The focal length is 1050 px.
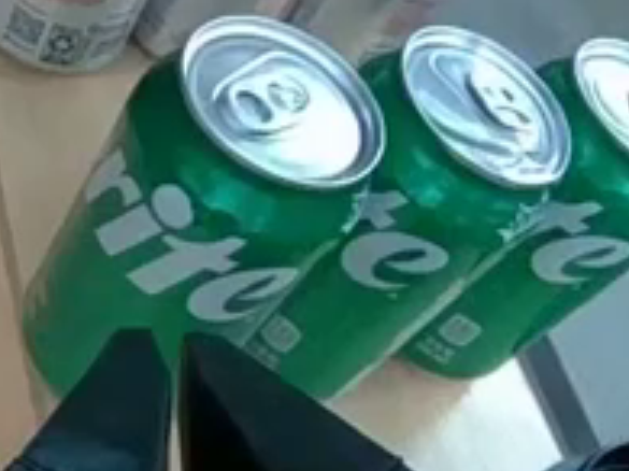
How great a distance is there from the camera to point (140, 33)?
1.348 feet

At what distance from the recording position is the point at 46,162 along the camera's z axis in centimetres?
36.7

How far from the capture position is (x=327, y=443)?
0.080 m

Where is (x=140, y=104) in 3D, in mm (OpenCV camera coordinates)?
(-43, -32, 255)

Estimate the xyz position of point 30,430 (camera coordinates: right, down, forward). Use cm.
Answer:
(-12.9, 8.9, 46.5)

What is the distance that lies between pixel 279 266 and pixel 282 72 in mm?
48

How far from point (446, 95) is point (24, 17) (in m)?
0.162

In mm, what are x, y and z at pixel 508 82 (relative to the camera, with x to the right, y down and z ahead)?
(51, -42, 304)

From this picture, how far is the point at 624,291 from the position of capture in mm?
2114

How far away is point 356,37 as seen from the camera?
437mm

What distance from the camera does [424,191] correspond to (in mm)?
284

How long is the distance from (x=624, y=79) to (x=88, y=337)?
0.176 m

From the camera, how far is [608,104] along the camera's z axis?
1.062 ft

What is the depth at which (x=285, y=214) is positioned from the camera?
25.0cm

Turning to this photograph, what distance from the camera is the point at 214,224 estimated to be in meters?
0.248

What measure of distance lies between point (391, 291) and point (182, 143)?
9.1 centimetres

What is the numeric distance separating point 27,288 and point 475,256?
0.141 metres
